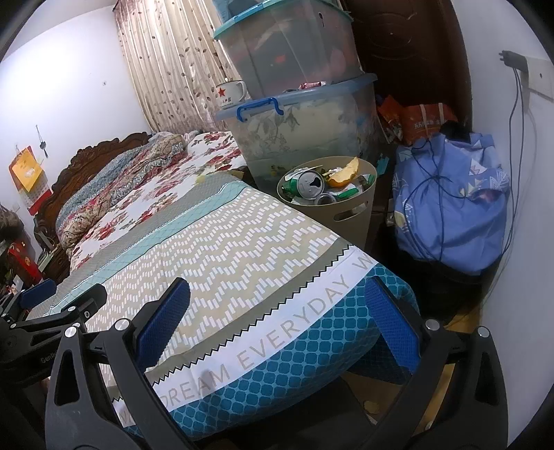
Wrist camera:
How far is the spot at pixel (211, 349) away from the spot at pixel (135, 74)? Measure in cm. As the crow flies, the spot at pixel (211, 349) to the spot at pixel (135, 74) is 283.3 cm.
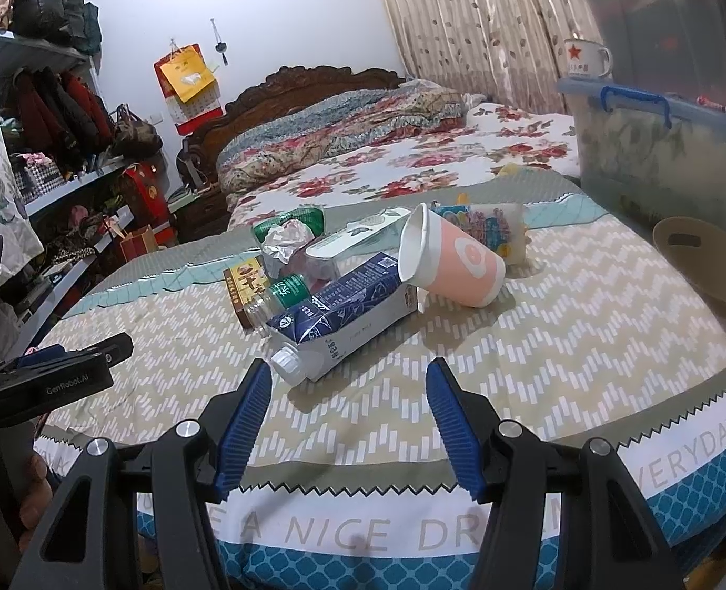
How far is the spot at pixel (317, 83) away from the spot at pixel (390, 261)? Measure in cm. As the crow flies, the spot at pixel (317, 83) to the spot at pixel (390, 261) is 234.8 cm.
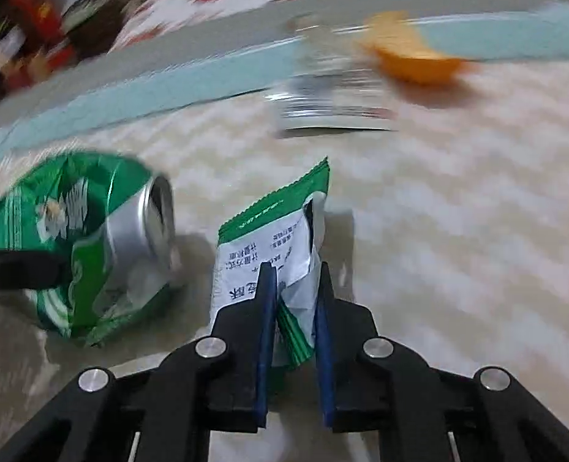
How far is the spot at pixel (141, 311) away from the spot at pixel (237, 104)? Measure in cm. As the crow flies, the spot at pixel (141, 311) to the spot at pixel (237, 104) is 16.7 cm.
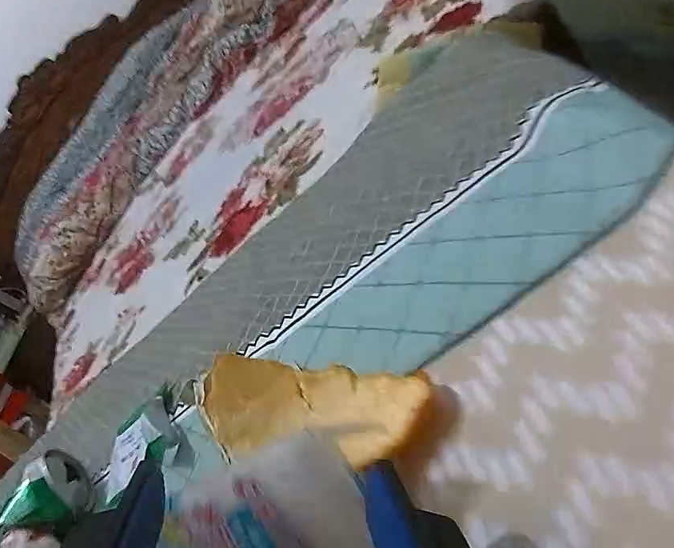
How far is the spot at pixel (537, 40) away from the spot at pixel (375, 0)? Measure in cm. As the crow flies, the spot at pixel (537, 40) to the spot at pixel (375, 0) is 49.3 cm.
